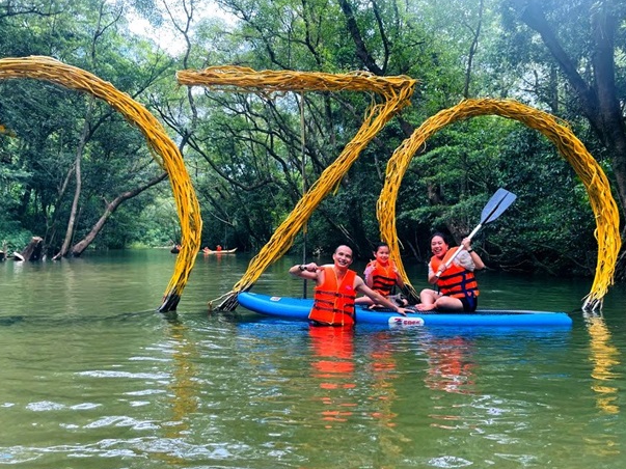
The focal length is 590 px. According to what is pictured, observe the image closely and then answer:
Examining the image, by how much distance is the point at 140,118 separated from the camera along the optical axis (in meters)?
7.04

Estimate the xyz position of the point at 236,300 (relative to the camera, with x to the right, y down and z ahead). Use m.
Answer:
(-1.03, 0.89, 7.90)

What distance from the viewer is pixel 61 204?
28.8 meters

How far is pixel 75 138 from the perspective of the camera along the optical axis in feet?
91.1

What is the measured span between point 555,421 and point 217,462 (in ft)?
6.04

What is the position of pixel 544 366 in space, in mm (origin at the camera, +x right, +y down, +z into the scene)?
(1806, 1034, 4648)

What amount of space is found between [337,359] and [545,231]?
11.7 metres

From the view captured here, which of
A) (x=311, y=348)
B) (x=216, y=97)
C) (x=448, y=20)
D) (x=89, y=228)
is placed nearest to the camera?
(x=311, y=348)

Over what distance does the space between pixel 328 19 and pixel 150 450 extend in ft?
62.7

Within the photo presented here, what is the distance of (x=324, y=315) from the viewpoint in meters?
6.72

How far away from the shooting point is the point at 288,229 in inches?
304

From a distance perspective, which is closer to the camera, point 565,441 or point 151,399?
point 565,441

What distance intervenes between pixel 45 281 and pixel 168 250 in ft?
124

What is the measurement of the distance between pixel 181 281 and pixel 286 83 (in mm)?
2877

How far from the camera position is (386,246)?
25.7 ft

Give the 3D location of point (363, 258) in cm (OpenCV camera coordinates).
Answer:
(212, 102, 2474)

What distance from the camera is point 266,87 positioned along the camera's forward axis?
7.55 meters

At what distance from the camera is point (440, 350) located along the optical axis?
5.36 metres

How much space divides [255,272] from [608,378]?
14.9 feet

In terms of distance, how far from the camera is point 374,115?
8894 mm

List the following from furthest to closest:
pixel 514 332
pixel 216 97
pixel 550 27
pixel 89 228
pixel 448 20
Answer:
1. pixel 89 228
2. pixel 216 97
3. pixel 448 20
4. pixel 550 27
5. pixel 514 332

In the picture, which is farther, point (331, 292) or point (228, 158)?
point (228, 158)

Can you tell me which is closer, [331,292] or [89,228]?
[331,292]
